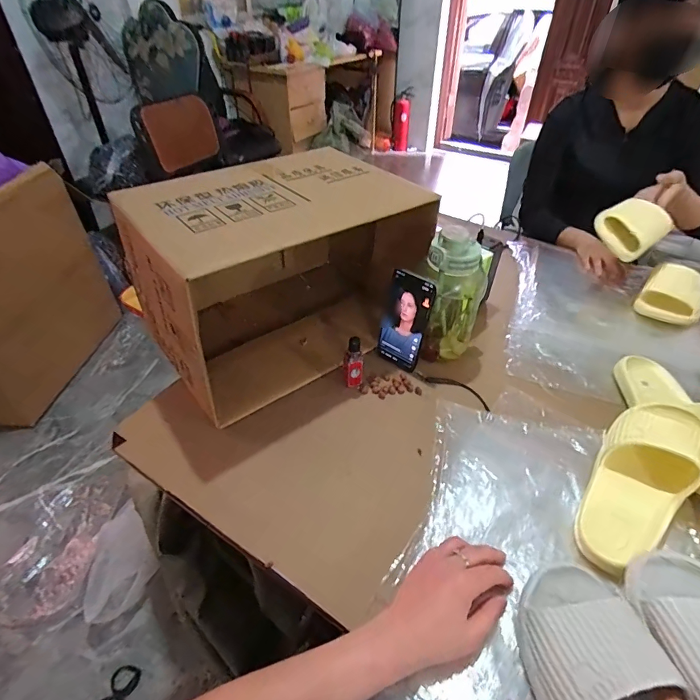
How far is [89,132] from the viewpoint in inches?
86.07

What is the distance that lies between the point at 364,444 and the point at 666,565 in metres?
0.373

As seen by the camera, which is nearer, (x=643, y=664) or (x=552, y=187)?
(x=643, y=664)

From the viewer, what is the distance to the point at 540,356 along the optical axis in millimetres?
729

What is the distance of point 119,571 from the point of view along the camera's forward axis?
1.049 m

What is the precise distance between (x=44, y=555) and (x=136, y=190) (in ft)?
3.619

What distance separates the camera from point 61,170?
1562 millimetres

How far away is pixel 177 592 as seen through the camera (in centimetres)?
84.8

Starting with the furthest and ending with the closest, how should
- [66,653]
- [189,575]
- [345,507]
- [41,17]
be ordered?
[41,17] > [66,653] > [189,575] > [345,507]

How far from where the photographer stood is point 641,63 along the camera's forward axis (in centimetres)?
86.8

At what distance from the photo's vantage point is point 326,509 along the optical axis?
24.08 inches

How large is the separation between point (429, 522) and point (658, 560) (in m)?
0.230

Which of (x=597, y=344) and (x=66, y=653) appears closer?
(x=597, y=344)

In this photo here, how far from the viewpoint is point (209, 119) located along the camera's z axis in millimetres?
1685

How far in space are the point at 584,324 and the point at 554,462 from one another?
13.15 inches

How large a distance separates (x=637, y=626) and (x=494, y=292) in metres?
0.617

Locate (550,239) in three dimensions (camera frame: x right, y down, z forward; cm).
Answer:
(52.9, -29.1, 112.4)

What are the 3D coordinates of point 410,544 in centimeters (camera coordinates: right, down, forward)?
(6.9, 22.0, 48.1)

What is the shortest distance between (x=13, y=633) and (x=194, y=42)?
1.968 m

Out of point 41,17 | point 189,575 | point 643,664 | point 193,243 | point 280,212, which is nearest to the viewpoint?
point 643,664

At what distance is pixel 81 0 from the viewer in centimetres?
149.2

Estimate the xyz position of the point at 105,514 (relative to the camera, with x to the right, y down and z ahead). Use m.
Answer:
(-0.700, 0.471, 1.215)
